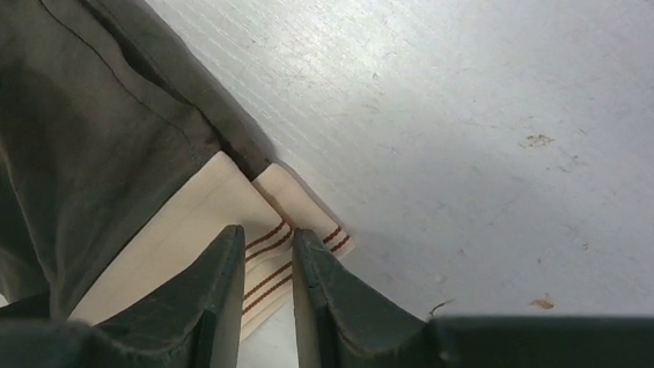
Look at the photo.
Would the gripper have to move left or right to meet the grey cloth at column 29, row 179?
left

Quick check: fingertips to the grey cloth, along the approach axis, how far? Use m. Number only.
0.037

